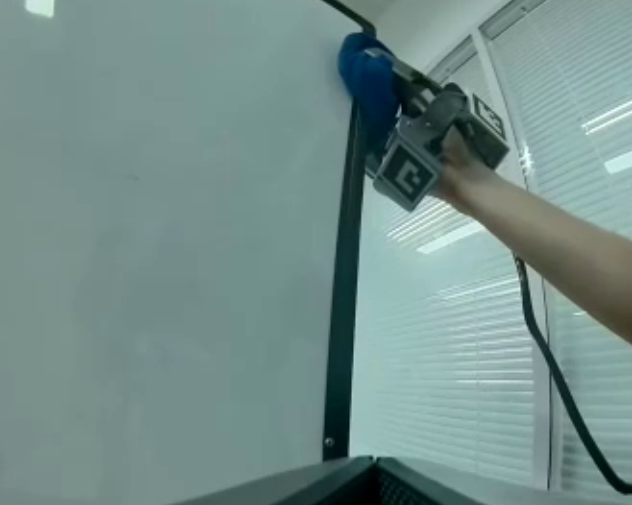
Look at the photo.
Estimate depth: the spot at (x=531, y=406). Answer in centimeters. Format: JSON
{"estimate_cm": 41.3}
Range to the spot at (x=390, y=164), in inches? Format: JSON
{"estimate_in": 11.6}
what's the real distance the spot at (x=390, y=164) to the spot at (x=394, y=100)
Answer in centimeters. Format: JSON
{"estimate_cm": 7.1}
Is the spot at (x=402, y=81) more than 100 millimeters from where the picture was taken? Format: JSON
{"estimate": true}
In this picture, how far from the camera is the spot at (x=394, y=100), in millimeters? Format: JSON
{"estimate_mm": 294}
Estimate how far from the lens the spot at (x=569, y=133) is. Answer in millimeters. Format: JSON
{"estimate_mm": 481}
